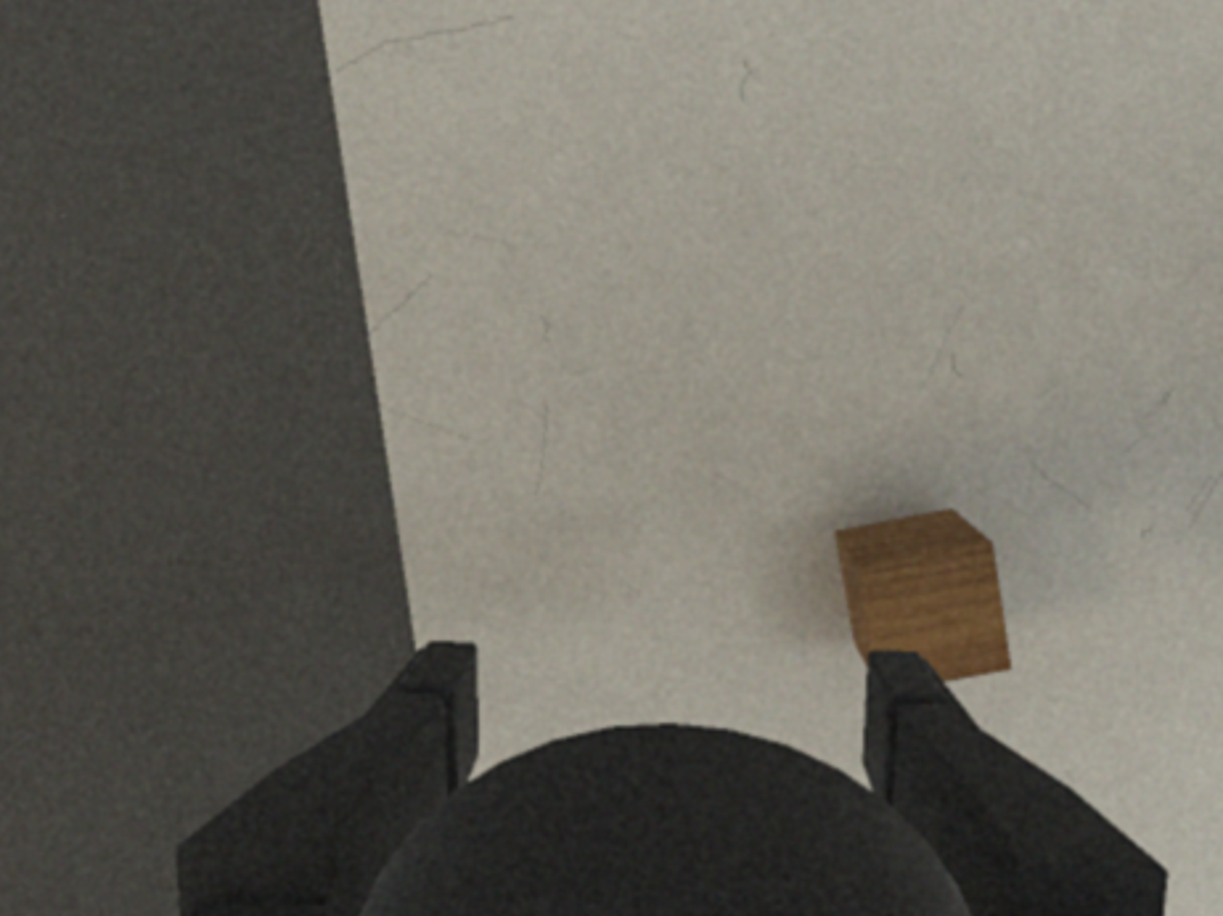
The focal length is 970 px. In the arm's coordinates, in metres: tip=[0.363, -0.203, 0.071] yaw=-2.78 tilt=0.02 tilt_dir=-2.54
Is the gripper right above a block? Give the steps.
Block: pixel (925, 591)
Going straight down, the gripper lands at: (667, 567)
Error right in the picture ≈ 0.059 m
Error up in the picture ≈ 0.006 m, ignoring height (the point only appears below the landing spot because of the viewpoint)
Picture right, in the arm's axes = (cos(yaw), sin(yaw)) = (cos(-2.78), sin(-2.78)) = (-0.935, -0.354)
Picture up, in the arm's axes = (-sin(yaw), cos(yaw)) = (0.354, -0.935)
Move = error right * picture right + error up * picture up = 0.059 * (-0.935, -0.354) + 0.006 * (0.354, -0.935) = (-0.053, -0.026) m
New position = tip + move = (0.363, -0.203) + (-0.053, -0.026) = (0.310, -0.229) m
Length of the move = sqrt((-0.053)^2 + (-0.026)^2) = 0.059 m
Lined up (within 0.02 m)? 0.059 >= 0.02, so no
